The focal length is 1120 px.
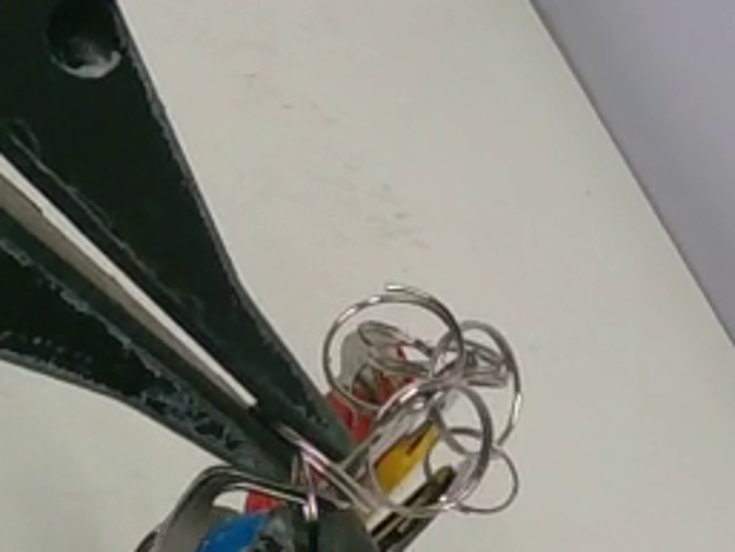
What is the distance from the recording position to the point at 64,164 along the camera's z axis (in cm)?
11.4

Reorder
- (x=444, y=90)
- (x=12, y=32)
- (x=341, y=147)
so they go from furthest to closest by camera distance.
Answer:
(x=444, y=90) → (x=341, y=147) → (x=12, y=32)

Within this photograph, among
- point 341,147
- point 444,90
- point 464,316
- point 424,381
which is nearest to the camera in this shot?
point 424,381

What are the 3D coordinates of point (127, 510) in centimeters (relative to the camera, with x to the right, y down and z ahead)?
(-8.9, 8.7, 40.4)

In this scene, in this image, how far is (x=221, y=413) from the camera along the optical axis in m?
0.145

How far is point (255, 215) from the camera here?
1.805 ft

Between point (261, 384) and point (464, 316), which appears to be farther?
point (464, 316)

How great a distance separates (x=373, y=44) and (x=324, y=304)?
23.9cm

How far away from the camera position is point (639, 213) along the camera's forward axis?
2.464ft

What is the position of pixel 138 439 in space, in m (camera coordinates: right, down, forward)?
(-0.089, 0.064, 0.428)

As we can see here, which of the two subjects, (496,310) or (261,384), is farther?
(496,310)

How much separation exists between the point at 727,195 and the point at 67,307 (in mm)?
681

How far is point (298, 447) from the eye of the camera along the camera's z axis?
0.519 ft

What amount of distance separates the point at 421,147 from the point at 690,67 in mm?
231

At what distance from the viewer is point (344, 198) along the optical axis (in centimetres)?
59.6

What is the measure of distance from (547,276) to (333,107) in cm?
15.5

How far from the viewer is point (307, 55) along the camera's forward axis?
664 mm

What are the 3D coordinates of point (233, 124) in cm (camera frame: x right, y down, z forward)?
(-7.0, -7.7, 58.7)

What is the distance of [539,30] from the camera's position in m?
0.846

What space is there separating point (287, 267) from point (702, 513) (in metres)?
0.253

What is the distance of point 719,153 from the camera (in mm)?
756

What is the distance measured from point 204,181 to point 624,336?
0.860ft
